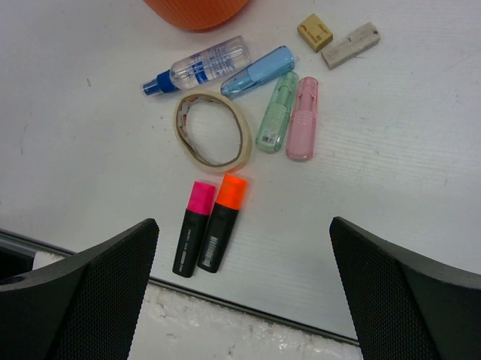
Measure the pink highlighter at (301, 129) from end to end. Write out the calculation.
Actual size ≈ 8.5 cm
Endpoints: (298, 159), (308, 77)
Apparent size = √((308 - 298)² + (159 - 77)²) = 83 px
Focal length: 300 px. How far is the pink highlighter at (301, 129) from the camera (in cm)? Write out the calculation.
Distance from the camera = focal length × actual size / apparent size = 300 × 8.5 / 83 = 30.7 cm
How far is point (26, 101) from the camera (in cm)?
42.5
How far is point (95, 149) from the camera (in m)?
0.381
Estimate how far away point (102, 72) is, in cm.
38.8
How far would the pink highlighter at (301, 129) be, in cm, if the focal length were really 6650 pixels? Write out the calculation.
Distance from the camera = focal length × actual size / apparent size = 6650 × 8.5 / 83 = 681.0 cm
